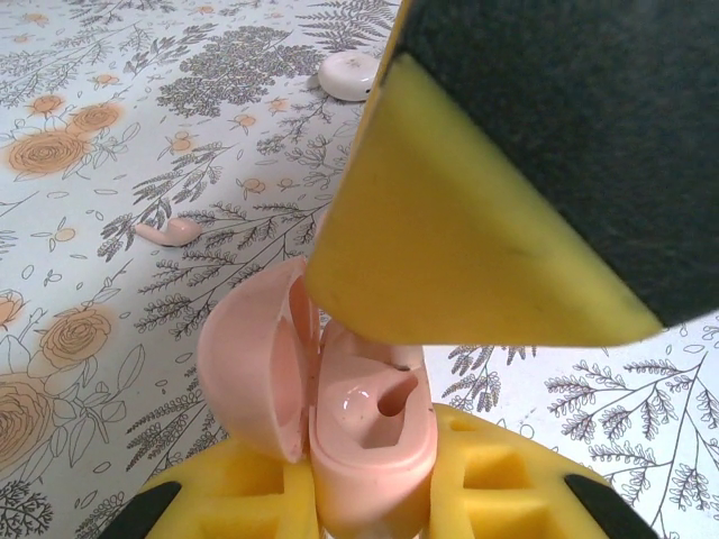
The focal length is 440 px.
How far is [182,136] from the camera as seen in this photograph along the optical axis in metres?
0.282

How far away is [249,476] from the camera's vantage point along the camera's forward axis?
0.225ft

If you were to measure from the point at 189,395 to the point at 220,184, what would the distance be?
0.130 m

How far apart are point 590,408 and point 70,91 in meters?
0.375

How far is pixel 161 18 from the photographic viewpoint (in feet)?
1.290

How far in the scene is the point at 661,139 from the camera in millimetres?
34

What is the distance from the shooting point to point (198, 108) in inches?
12.00

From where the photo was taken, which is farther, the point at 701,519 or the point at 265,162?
the point at 265,162

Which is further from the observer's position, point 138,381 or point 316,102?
point 316,102

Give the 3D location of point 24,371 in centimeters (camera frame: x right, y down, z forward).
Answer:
(-13.8, 4.1, 17.6)

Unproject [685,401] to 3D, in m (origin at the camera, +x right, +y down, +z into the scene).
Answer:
(0.140, 0.057, 0.188)

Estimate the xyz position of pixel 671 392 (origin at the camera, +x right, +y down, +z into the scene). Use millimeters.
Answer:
(135, 54, 190)

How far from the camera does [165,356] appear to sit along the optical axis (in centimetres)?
18.4

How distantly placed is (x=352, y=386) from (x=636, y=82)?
60 millimetres

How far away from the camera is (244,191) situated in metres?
0.254

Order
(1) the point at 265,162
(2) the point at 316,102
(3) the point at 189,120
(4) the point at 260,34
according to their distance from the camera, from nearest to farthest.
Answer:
(1) the point at 265,162, (3) the point at 189,120, (2) the point at 316,102, (4) the point at 260,34

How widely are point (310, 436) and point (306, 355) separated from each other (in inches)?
0.75

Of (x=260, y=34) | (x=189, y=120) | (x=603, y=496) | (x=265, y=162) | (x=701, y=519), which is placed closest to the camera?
(x=603, y=496)

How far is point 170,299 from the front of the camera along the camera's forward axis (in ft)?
0.664

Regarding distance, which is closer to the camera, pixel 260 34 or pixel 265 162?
pixel 265 162

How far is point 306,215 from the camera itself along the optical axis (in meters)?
0.245

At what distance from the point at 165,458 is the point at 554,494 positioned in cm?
14.5

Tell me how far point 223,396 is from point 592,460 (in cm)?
16.3
